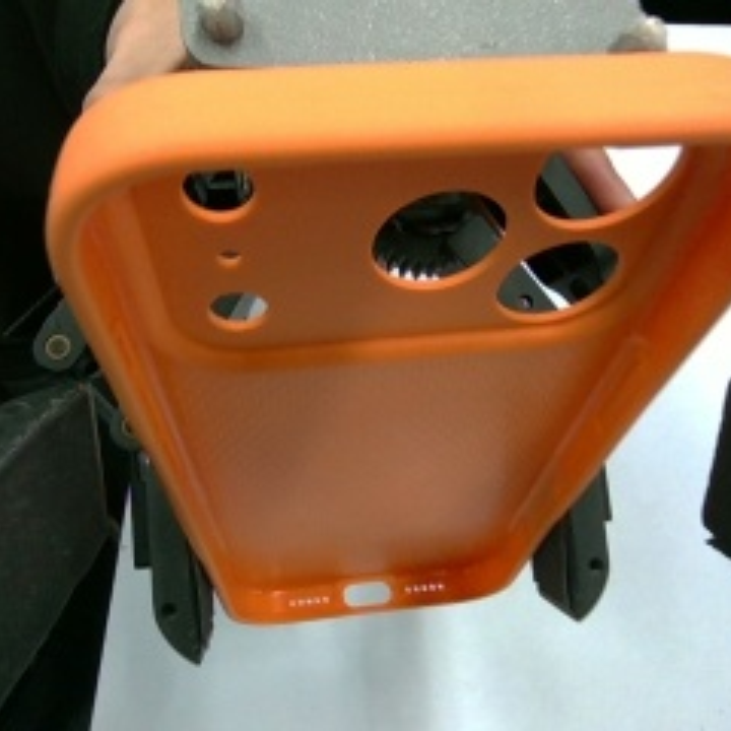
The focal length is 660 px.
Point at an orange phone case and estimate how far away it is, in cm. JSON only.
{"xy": [382, 427], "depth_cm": 10.5}
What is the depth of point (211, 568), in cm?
13.5
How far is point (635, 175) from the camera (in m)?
0.386
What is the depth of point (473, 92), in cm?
5.9
